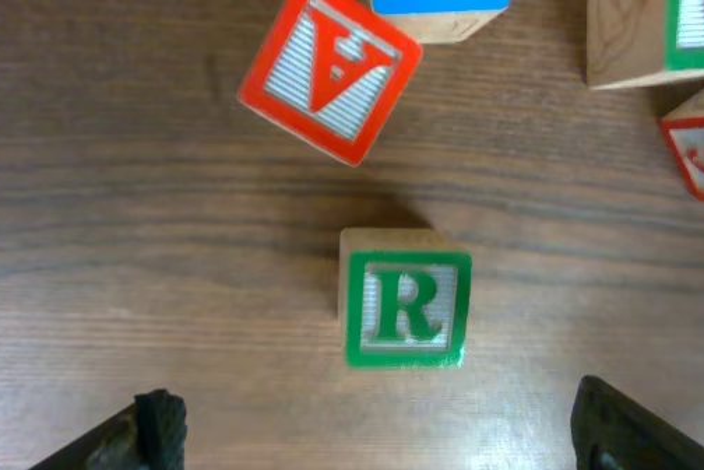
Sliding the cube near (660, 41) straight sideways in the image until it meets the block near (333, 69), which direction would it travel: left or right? left
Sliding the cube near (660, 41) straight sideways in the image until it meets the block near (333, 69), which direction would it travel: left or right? left
